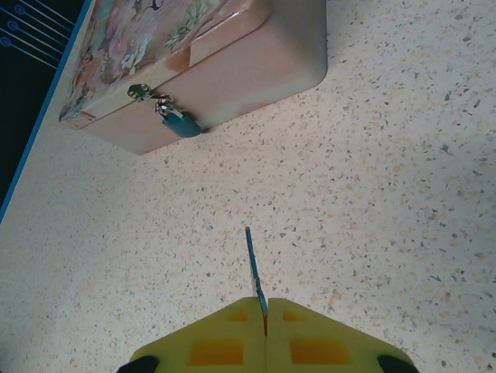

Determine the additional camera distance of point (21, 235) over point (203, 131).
approx. 9 in
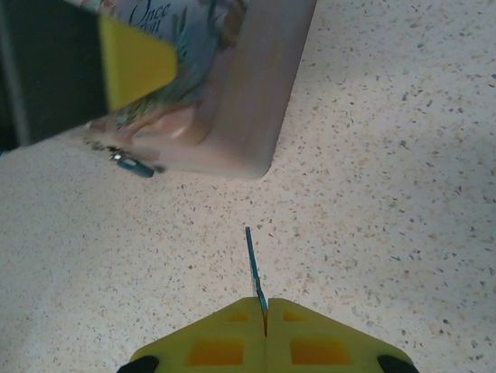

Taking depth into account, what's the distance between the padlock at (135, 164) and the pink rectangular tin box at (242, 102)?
approx. 5 in
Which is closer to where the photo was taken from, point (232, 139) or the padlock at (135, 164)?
point (232, 139)
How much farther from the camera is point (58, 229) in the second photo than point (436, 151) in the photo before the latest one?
10 in
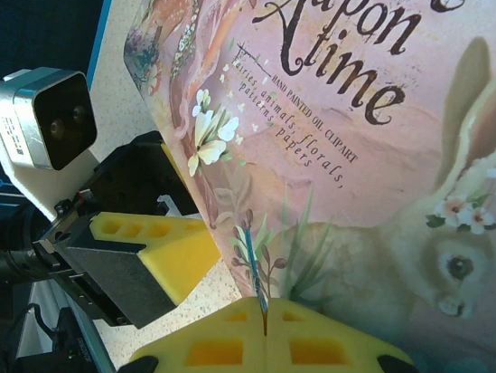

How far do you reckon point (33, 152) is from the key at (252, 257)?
approx. 5 in
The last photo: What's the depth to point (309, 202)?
approx. 4 in
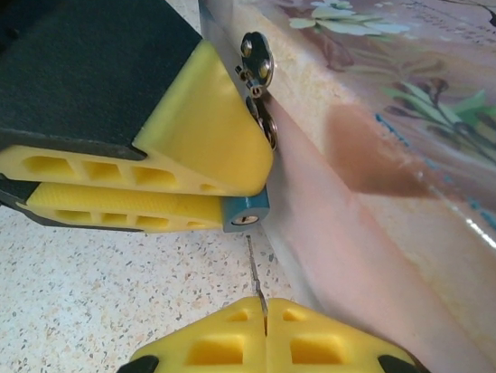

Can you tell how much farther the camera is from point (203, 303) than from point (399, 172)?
approx. 5 in
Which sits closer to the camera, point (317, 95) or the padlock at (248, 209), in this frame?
point (317, 95)
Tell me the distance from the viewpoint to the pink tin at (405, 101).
approx. 3 in
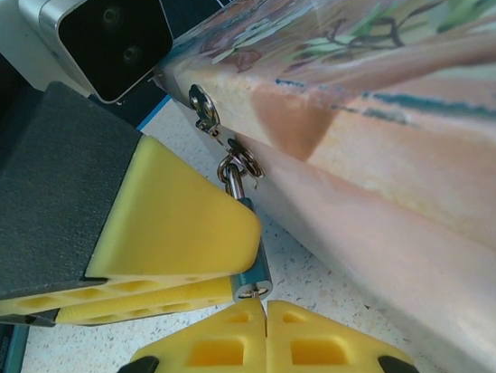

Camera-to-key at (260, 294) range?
approx. 4 in
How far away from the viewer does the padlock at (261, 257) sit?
approx. 4 in
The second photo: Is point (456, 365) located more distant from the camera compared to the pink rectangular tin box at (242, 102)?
no
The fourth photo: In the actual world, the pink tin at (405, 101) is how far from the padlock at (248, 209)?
approx. 2 in
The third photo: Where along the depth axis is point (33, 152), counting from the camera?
approx. 7 in
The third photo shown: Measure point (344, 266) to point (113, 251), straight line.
approx. 4 in
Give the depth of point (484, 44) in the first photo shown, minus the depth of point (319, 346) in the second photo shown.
5 in
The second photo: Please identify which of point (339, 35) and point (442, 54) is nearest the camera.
point (442, 54)
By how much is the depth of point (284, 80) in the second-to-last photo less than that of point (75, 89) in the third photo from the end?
4 in
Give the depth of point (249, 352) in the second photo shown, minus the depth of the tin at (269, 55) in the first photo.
-6 in
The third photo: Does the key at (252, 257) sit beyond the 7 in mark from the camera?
no
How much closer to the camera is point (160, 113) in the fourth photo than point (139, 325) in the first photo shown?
9 in
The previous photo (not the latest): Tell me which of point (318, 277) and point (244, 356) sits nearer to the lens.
point (244, 356)
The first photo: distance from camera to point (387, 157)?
approx. 8 in
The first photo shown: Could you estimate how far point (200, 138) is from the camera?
approx. 13 in
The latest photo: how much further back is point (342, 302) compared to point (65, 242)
approx. 4 in
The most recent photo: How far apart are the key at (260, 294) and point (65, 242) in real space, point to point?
approx. 2 in
